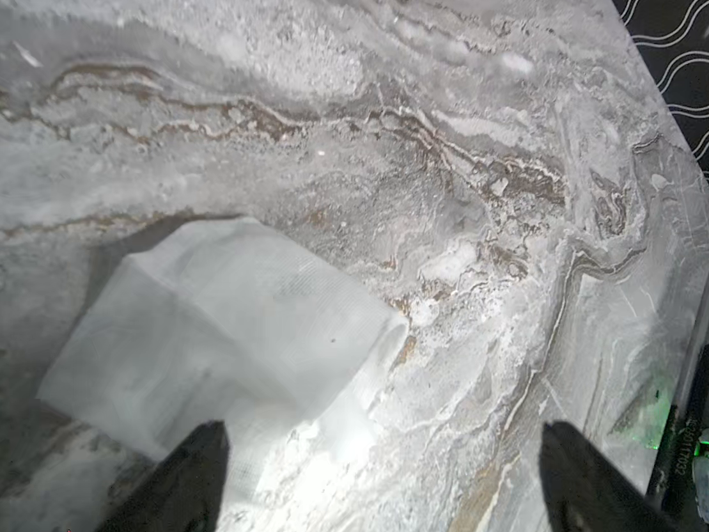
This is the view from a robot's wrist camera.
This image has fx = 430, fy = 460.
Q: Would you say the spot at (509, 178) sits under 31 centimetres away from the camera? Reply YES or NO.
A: YES
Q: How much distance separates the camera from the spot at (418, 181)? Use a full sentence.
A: By my estimate, the spot at (418, 181) is 20.6 centimetres from the camera.
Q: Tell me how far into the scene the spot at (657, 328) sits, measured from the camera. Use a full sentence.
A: Seen from the camera, the spot at (657, 328) lies at a depth of 29.7 centimetres.
